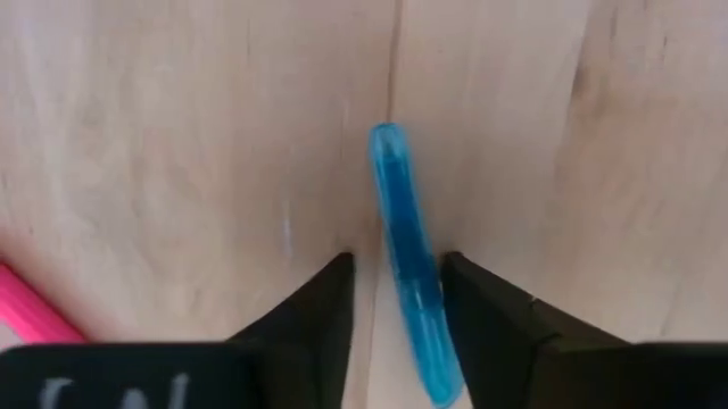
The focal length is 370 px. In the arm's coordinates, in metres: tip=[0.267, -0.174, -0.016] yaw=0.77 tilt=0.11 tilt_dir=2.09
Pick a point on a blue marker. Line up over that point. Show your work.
Blue marker: pixel (404, 245)
Where the gripper would land: (400, 272)
Offset right in the picture ~ -0.001 m
Offset up in the picture ~ 0.012 m
Picture right, in the arm's axes = (cos(yaw), sin(yaw)) = (cos(0.77), sin(0.77)) = (0.718, 0.696)
Picture up, in the arm's axes = (-sin(yaw), cos(yaw)) = (-0.696, 0.718)
Move = offset right * picture right + offset up * picture up = -0.001 * (0.718, 0.696) + 0.012 * (-0.696, 0.718) = (-0.009, 0.008) m
Target = tip + move = (0.267, -0.174) + (-0.009, 0.008) = (0.258, -0.166) m
Distance to move = sqrt((-0.009)**2 + 0.008**2) = 0.012 m
Lined up before moving (within 0.02 m)? 0.012 < 0.02, so yes
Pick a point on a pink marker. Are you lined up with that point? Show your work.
Pink marker: pixel (34, 312)
Where the gripper would land: (400, 272)
Offset right in the picture ~ -0.104 m
Offset up in the picture ~ -0.008 m
Picture right, in the arm's axes = (cos(yaw), sin(yaw)) = (cos(0.77), sin(0.77)) = (0.718, 0.696)
Picture up, in the arm's axes = (-sin(yaw), cos(yaw)) = (-0.696, 0.718)
Move = offset right * picture right + offset up * picture up = -0.104 * (0.718, 0.696) + (-0.008) * (-0.696, 0.718) = (-0.069, -0.078) m
Target = tip + move = (0.267, -0.174) + (-0.069, -0.078) = (0.198, -0.252) m
Distance to move = sqrt((-0.069)**2 + (-0.078)**2) = 0.104 m
Lined up (within 0.02 m)? 0.104 >= 0.02, so no
